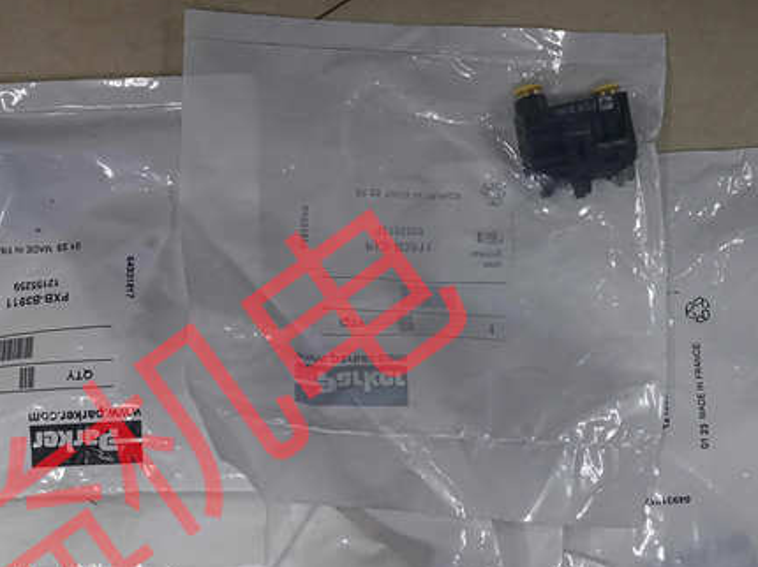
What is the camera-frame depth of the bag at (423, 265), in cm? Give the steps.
Opposite edges: (423, 26), (423, 511)
True size across the line of sight ≈ 15.3 cm
Apparent size = 511 - 26 = 485 px
Focal length ≈ 1240 px
Depth = focal length · true size / apparent size = 1240 · 15.3 / 485 = 39.1 cm
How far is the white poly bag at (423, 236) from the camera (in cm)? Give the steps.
Opposite edges: (423, 26), (423, 511)
True size across the line of sight ≈ 15.3 cm
Apparent size = 511 - 26 = 485 px
Depth = focal length · true size / apparent size = 1240 · 15.3 / 485 = 39.1 cm
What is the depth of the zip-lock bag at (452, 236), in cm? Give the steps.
Opposite edges: (423, 26), (423, 511)
True size across the line of sight ≈ 15.3 cm
Apparent size = 511 - 26 = 485 px
Depth = focal length · true size / apparent size = 1240 · 15.3 / 485 = 39.1 cm
